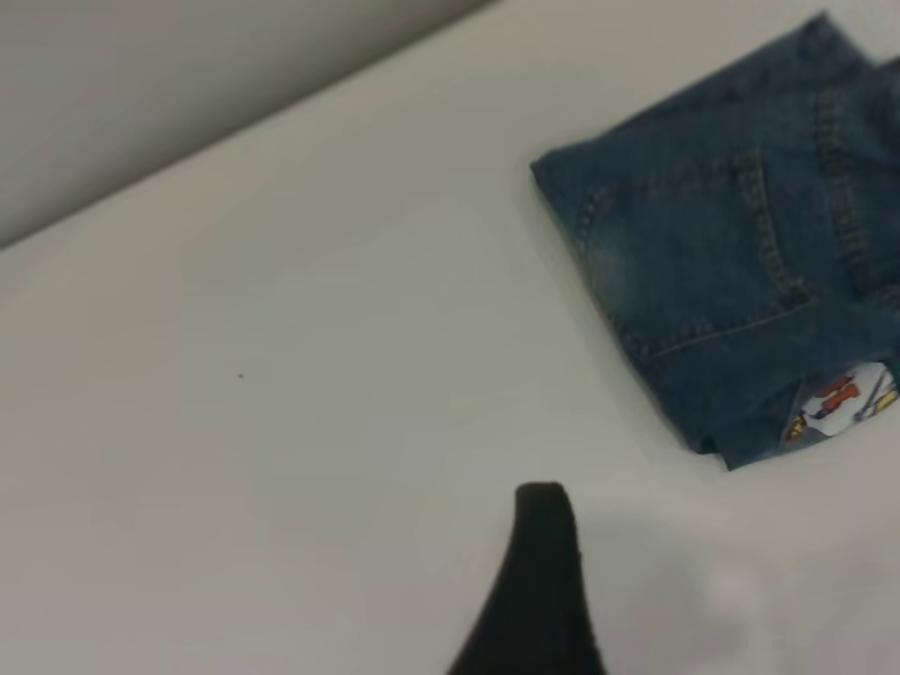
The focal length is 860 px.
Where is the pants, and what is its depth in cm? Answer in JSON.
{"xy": [731, 280], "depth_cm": 53.1}
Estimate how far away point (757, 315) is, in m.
0.516
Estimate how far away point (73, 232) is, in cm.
63.4
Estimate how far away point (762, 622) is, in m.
0.495
